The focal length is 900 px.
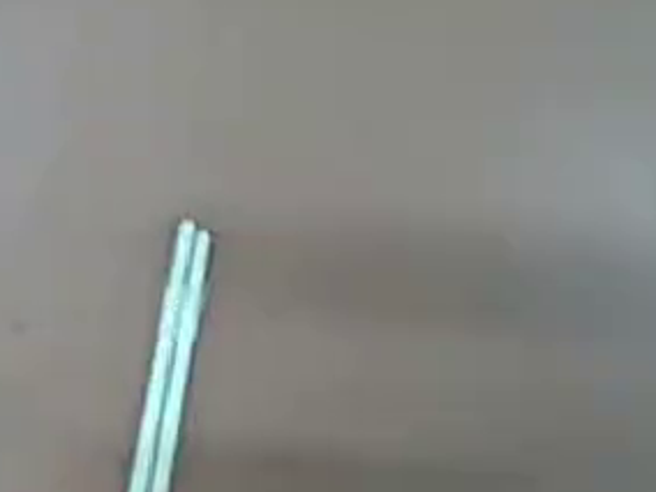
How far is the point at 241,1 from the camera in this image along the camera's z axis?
0.993 ft

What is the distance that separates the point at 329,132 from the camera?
12.16 inches

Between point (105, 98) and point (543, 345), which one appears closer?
point (105, 98)

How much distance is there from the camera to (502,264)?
0.320 m

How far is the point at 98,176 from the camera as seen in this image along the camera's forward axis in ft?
0.978

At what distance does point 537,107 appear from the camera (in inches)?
12.54

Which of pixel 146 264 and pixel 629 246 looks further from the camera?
pixel 629 246

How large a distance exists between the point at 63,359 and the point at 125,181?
65 mm

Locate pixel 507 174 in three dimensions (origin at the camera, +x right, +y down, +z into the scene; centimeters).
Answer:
(5.9, -2.4, 31.8)

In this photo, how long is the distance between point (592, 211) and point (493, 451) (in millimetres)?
89

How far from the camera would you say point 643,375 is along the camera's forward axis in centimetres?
32.8

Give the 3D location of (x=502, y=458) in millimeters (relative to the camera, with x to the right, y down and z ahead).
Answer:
(60, 75, 322)

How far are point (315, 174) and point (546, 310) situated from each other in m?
0.093

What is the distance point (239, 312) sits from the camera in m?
0.307

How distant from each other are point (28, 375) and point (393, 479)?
13.3cm

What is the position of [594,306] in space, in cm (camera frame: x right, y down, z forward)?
(9.0, 2.1, 32.5)

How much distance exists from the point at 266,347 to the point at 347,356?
2.8 centimetres

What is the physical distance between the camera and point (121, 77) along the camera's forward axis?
298 mm

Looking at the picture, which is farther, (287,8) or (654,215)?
(654,215)

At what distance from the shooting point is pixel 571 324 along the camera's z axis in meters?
0.324

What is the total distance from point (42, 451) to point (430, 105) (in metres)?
0.178
